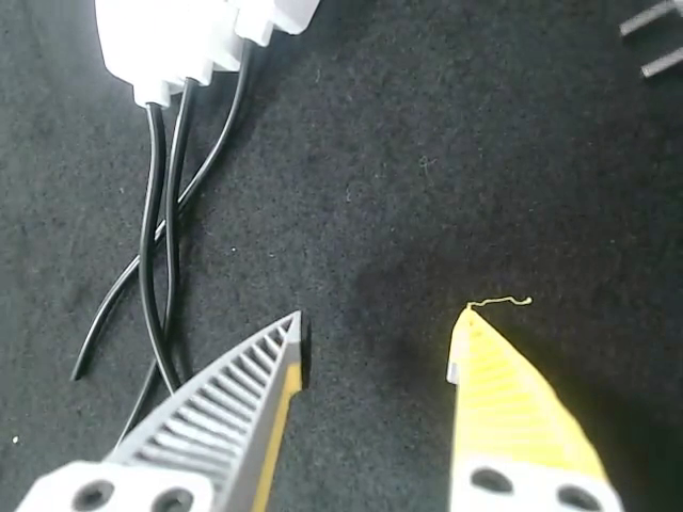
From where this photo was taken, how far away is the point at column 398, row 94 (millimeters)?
150 mm.
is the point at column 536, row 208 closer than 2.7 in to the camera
No.
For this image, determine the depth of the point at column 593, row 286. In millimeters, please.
127 mm.
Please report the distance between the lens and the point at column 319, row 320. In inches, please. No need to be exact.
6 in.
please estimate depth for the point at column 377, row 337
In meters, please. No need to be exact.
0.14 m.
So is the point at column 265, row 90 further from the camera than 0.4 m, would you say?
No.
